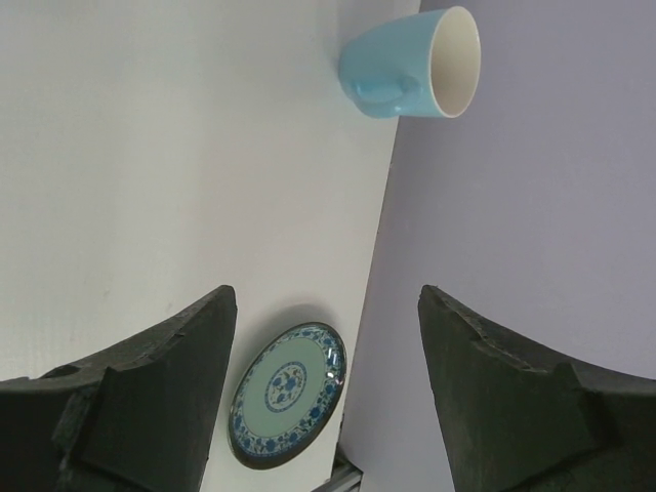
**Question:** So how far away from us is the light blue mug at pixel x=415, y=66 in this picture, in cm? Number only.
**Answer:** 30

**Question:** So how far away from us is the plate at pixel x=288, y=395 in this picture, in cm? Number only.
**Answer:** 41

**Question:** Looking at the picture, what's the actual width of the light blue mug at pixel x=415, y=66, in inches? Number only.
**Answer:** 3

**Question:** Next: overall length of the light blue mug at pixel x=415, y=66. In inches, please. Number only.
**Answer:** 5

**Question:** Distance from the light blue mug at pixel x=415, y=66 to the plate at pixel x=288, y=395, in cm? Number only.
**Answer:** 33

